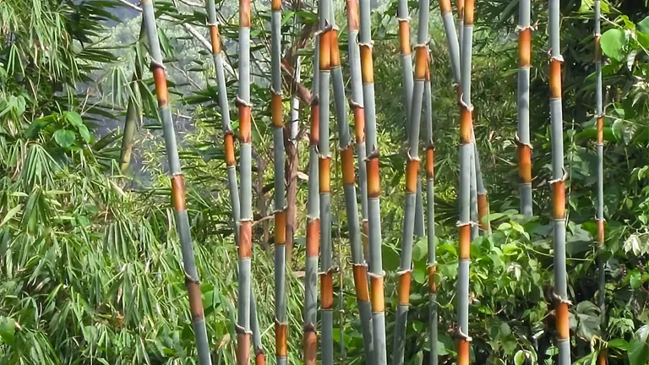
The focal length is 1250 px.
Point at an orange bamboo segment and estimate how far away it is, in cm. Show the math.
Position in the image: (325, 50)
Edges: (324, 70), (326, 29)
Size in pixels = sqrt((326 - 324)**2 + (70 - 29)**2) = 41 px
Real size ~ 11.1 cm
Distance = focal length * real size / size in pixels = 1250 * 11.1 / 41 = 338.4 cm
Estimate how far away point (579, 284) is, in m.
4.259
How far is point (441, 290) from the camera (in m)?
3.941
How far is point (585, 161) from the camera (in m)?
4.360
